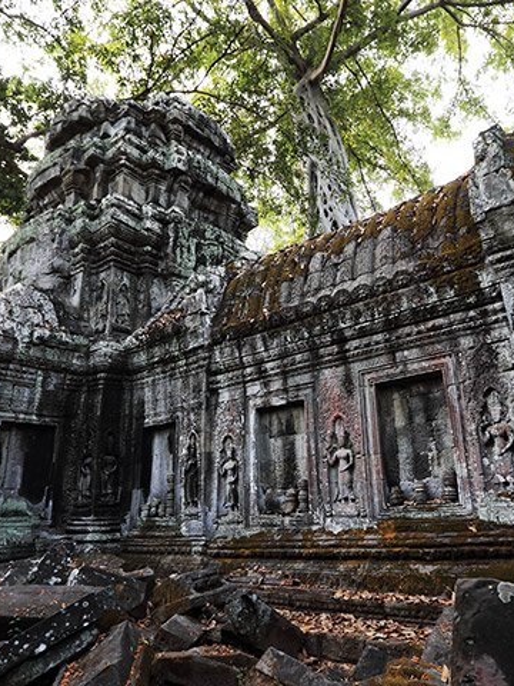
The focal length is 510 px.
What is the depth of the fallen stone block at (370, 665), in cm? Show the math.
Edge pixels: (382, 647), (356, 681)
Physical size ≈ 23.9 cm
Size in pixels = √((382 − 356)² + (681 − 647)²) = 43 px
Distance from the camera = focal length × physical size / size in pixels = 510 × 23.9 / 43 = 283.5 cm
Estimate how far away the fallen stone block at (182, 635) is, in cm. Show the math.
Edge pixels: (155, 632), (205, 632)
Physical size ≈ 31.7 cm
Size in pixels = 205 − 155 = 50 px
Distance from the camera = focal length × physical size / size in pixels = 510 × 31.7 / 50 = 323.3 cm
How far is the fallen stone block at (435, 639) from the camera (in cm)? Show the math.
Edge pixels: (450, 606), (433, 665)
Physical size ≈ 31.6 cm
Size in pixels = √((450 − 433)² + (665 − 606)²) = 61 px
Distance from the camera = focal length × physical size / size in pixels = 510 × 31.6 / 61 = 264.2 cm
